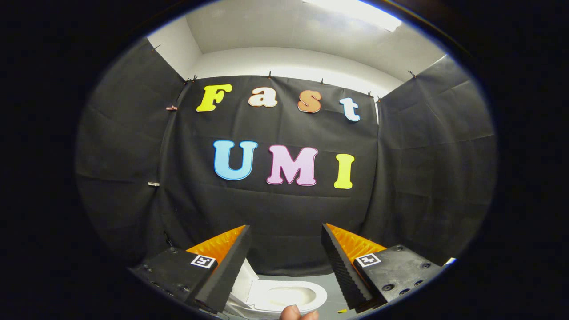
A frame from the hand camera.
Input: What's the z-distance of the spot at pixel (374, 173) from the camera in cm? A rough figure will do. Tell me briefly.
Output: I'd estimate 109cm.
Input: What's the z-distance of the spot at pixel (225, 150) from the camera in cm? A rough figure will do. Tell me briefly.
Output: I'd estimate 99cm.
Input: What's the z-distance of the spot at pixel (369, 102) from the camera in cm? A rough figure will do. Tell me briefly.
Output: I'd estimate 119cm.
Input: What's the z-distance of the spot at pixel (273, 232) from the camera in cm? A rough figure will do. Tell me briefly.
Output: I'd estimate 95cm.
